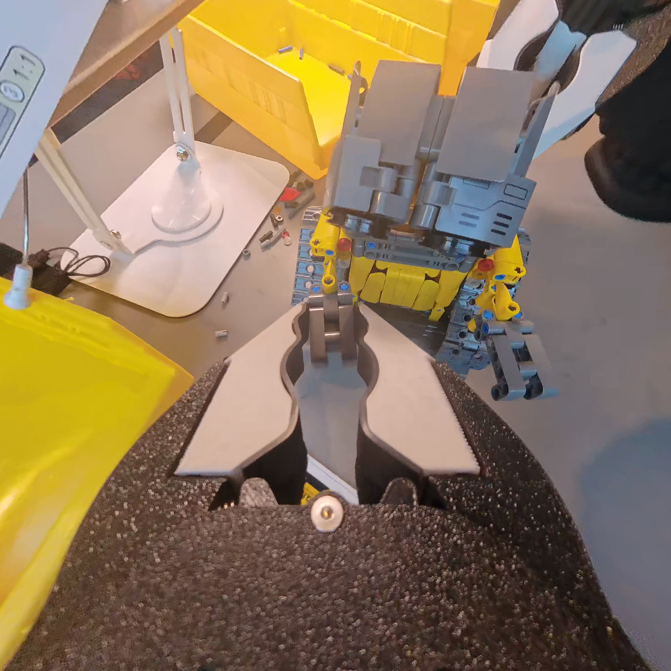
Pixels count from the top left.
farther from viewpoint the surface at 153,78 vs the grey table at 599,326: the surface at 153,78
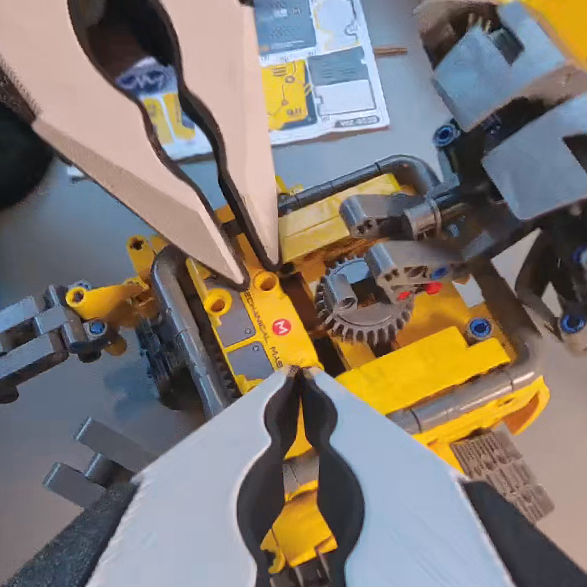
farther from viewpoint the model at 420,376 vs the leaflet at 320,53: the leaflet
